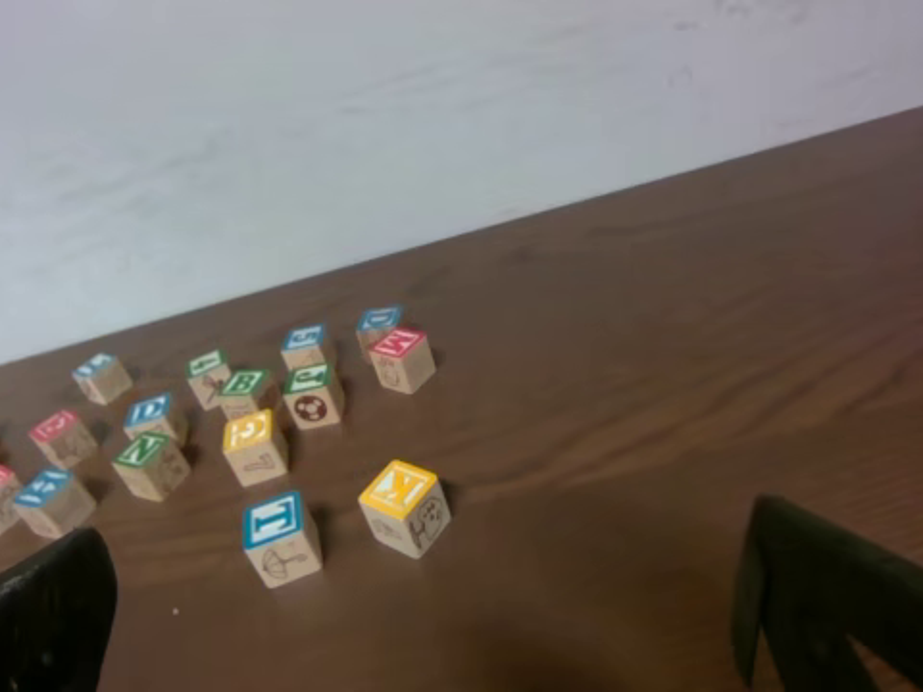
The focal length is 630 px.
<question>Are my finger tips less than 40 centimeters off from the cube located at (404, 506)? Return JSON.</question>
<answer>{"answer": true}</answer>
